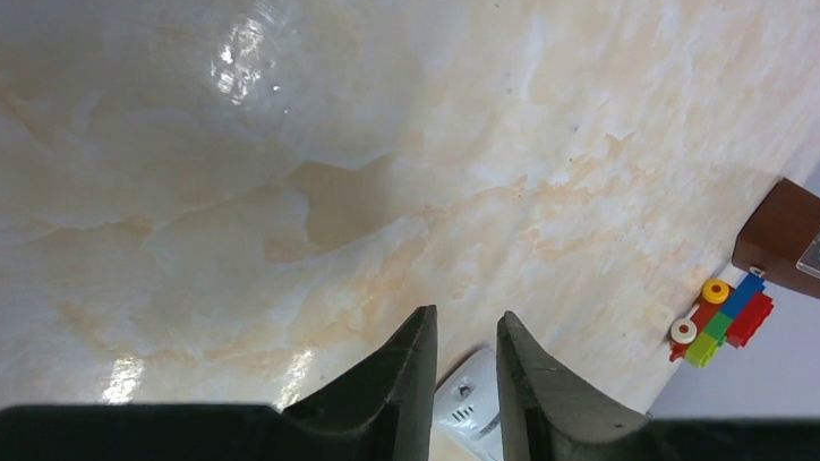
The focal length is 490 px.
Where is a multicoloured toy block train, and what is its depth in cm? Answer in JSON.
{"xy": [729, 310], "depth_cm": 56.9}
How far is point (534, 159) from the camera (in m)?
0.19
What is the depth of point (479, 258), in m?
0.20
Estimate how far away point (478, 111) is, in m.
0.16
